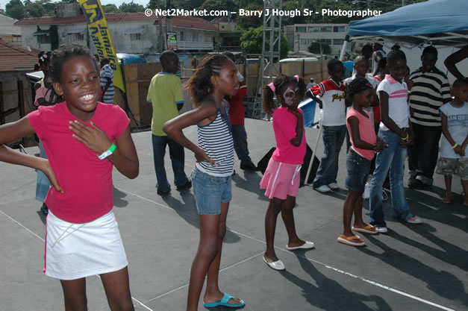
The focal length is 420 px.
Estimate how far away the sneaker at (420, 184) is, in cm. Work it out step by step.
Opposite edges: (408, 182), (432, 184)
Real size parallel to the image plane ≈ 35.4 cm
Size in pixels = √((432 − 408)² + (184 − 182)²) = 24 px
Distance from the camera = focal length × real size / size in pixels = 420 × 35.4 / 24 = 619.5 cm
